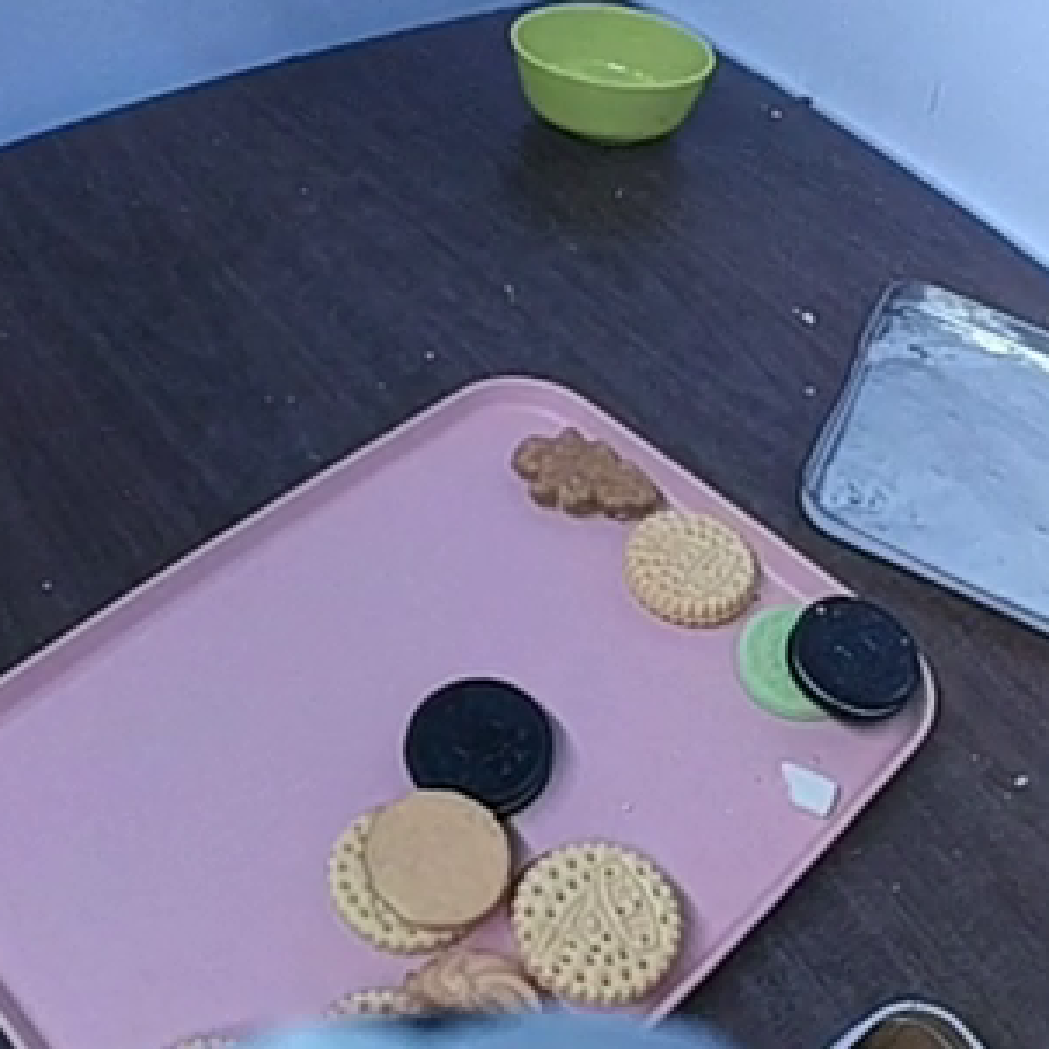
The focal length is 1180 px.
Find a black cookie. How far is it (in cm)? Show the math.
Location: (481, 738)
Edge pixels: (416, 718), (550, 765)
Apparent size = √((550 - 416)² + (765 - 718)²) = 142 px
Physical size ≈ 4.4 cm
Depth = focal length · physical size / apparent size = 1180 · 4.4 / 142 = 36.6 cm
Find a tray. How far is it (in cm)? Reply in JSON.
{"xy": [116, 824], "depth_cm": 35.3}
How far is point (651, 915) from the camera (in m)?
0.321
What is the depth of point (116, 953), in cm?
32.8
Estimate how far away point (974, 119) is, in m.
0.595
